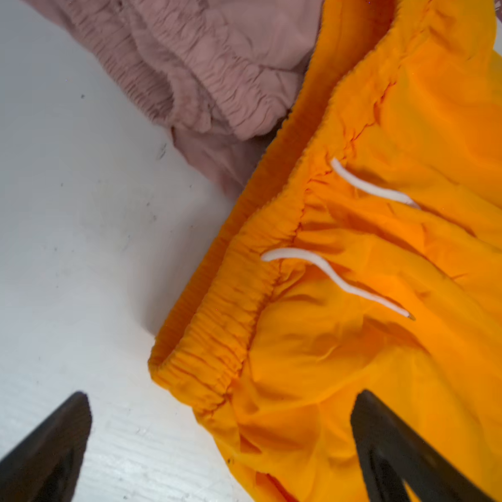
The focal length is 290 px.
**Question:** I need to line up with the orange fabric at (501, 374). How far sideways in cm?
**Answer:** right: 22.9 centimetres

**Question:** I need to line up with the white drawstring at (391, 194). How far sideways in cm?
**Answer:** right: 12.2 centimetres

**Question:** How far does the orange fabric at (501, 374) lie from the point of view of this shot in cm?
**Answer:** about 22.9 centimetres

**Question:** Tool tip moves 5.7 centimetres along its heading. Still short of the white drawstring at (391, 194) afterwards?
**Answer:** yep

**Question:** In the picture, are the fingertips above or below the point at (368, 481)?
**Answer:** above

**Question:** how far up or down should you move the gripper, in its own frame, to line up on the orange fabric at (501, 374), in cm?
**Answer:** down: 10.4 centimetres

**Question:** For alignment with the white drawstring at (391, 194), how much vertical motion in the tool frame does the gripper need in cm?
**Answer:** up: 2.6 centimetres

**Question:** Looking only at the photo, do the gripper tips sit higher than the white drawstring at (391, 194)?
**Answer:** nope

